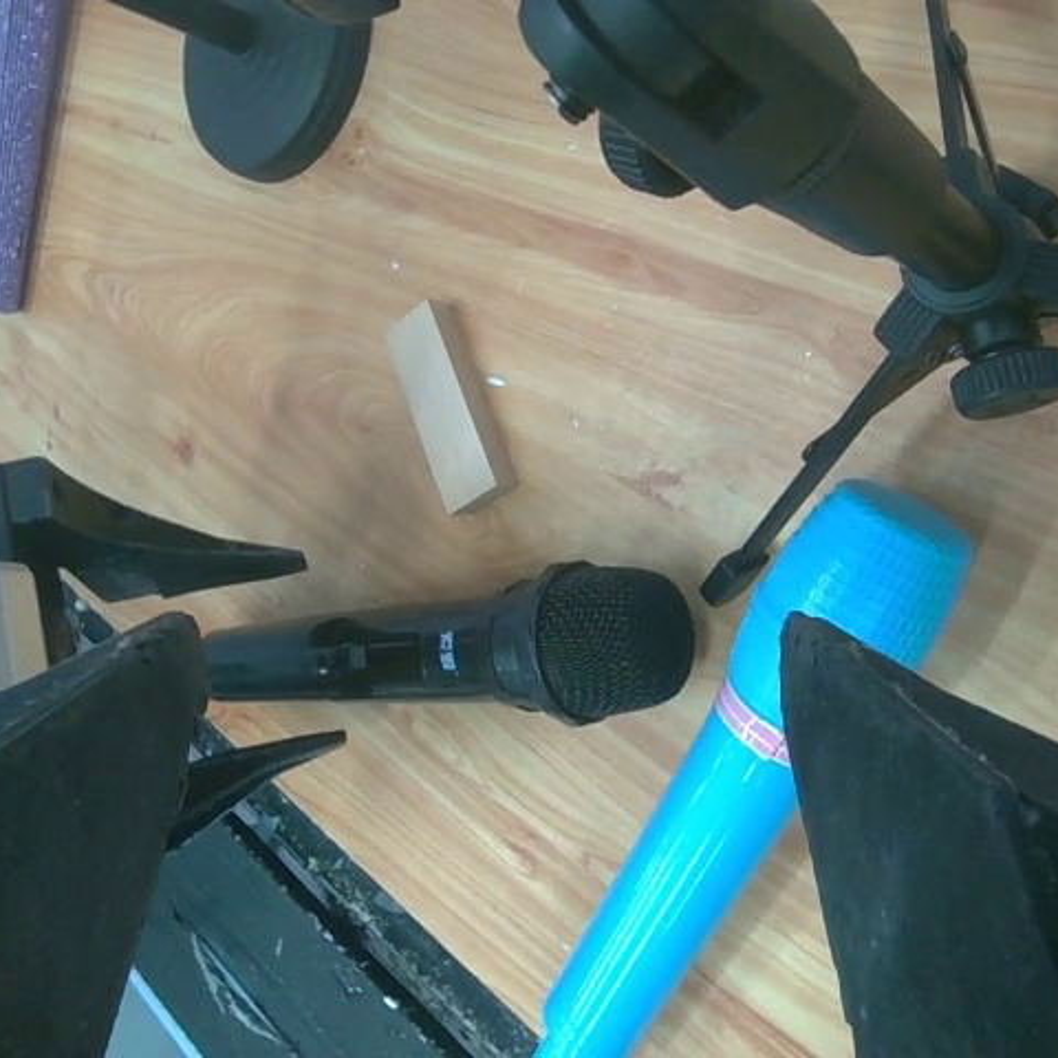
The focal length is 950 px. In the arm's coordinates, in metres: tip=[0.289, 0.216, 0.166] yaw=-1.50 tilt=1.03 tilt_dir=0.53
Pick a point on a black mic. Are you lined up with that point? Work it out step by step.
Black mic: at (578, 649)
Going straight down, the gripper lands at: (825, 584)
Offset right in the picture ≈ -0.057 m
Offset up in the picture ≈ -0.018 m
Picture right, in the arm's axes = (cos(yaw), sin(yaw)) = (cos(-1.50), sin(-1.50)) = (0.071, -0.997)
Picture up, in the arm's axes = (-sin(yaw), cos(yaw)) = (0.997, 0.071)
Move = offset right · picture right + offset up · picture up = -0.057 · (0.071, -0.997) + (-0.018) · (0.997, 0.071) = (-0.022, 0.056) m
New position = tip + move = (0.289, 0.216) + (-0.022, 0.056) = (0.267, 0.272) m
Length of the move = √((-0.022)² + 0.056²) = 0.060 m
Lined up (within 0.02 m)? 0.060 ≥ 0.02, so no
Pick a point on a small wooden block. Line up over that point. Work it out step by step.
Small wooden block: at (441, 380)
Going straight down, the gripper lands at: (825, 584)
Offset right in the picture ≈ -0.133 m
Offset up in the picture ≈ 0.071 m
Picture right, in the arm's axes = (cos(yaw), sin(yaw)) = (cos(-1.50), sin(-1.50)) = (0.071, -0.997)
Picture up, in the arm's axes = (-sin(yaw), cos(yaw)) = (0.997, 0.071)
Move = offset right · picture right + offset up · picture up = -0.133 · (0.071, -0.997) + 0.071 · (0.997, 0.071) = (0.061, 0.138) m
New position = tip + move = (0.289, 0.216) + (0.061, 0.138) = (0.350, 0.354) m
Length of the move = √(0.061² + 0.138²) = 0.151 m
Lined up before moving (within 0.02 m)? 0.151 ≥ 0.02, so no
